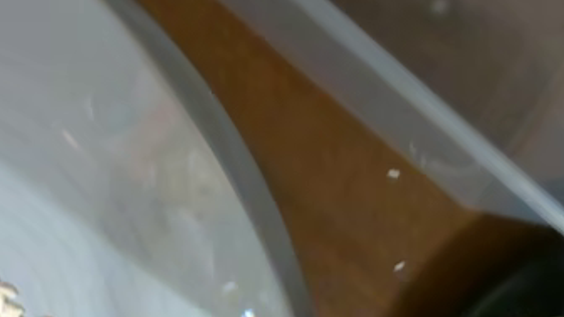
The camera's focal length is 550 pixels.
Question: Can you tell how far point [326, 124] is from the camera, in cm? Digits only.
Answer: 28.6

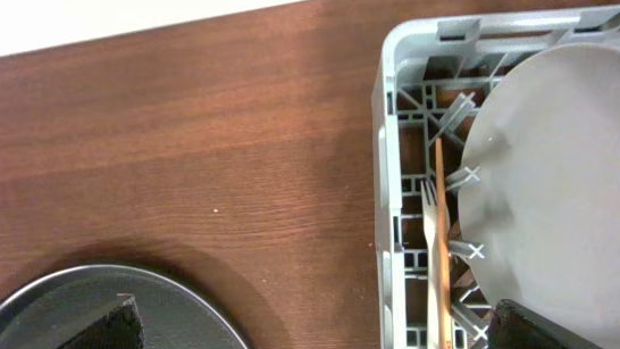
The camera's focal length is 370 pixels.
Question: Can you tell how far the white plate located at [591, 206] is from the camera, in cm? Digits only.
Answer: 21.7

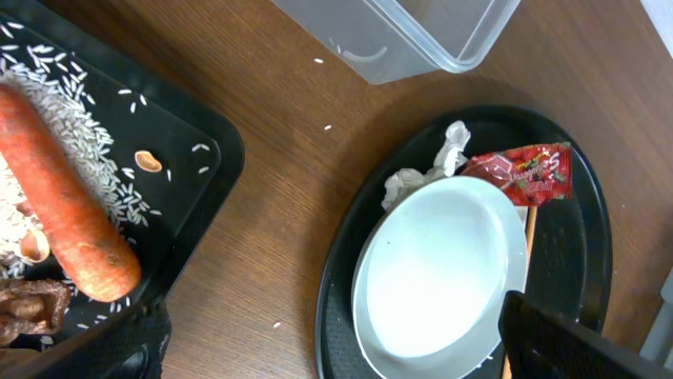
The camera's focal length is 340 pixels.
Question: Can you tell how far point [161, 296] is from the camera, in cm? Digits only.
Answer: 20.4

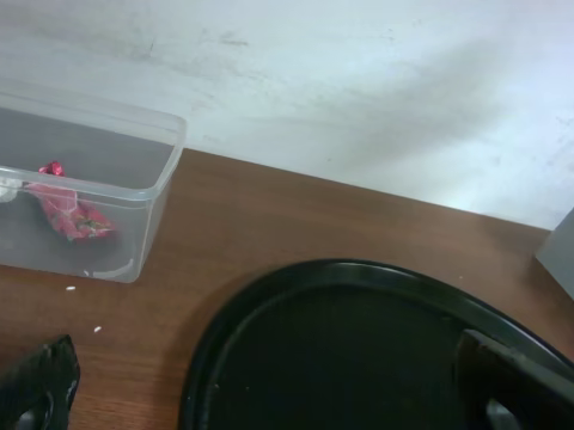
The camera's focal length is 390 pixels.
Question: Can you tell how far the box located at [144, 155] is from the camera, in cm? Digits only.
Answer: 43.6

